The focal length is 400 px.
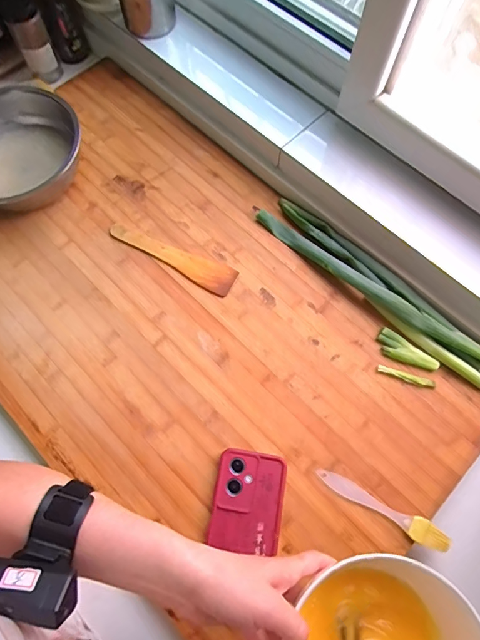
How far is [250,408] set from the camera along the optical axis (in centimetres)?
50.6

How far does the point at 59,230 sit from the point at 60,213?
0.029 metres

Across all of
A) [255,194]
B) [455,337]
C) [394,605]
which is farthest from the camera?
[255,194]

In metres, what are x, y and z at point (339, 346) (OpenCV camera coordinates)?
(0.132, 0.036, 0.540)

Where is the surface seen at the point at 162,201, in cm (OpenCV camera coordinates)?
(-11.7, -17.7, 61.2)

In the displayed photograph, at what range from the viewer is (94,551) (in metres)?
0.293

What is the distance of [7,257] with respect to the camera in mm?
584

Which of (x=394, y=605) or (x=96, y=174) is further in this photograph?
(x=96, y=174)

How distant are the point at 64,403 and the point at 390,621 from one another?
0.416m

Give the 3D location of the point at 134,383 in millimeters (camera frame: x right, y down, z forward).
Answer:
(-136, 82, 515)

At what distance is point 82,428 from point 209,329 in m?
0.203

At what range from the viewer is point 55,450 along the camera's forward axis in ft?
1.608

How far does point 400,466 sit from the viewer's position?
1.572 ft

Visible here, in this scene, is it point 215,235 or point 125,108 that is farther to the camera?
point 125,108

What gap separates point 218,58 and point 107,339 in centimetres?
58.6

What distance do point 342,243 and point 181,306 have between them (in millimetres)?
246

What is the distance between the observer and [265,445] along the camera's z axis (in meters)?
0.490

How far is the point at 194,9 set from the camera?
0.669 metres

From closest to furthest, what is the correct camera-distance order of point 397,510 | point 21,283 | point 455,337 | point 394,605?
point 394,605, point 397,510, point 455,337, point 21,283

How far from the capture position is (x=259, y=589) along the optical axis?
273 millimetres

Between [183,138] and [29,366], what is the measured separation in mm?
435

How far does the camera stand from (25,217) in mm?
599

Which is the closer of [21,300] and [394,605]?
[394,605]
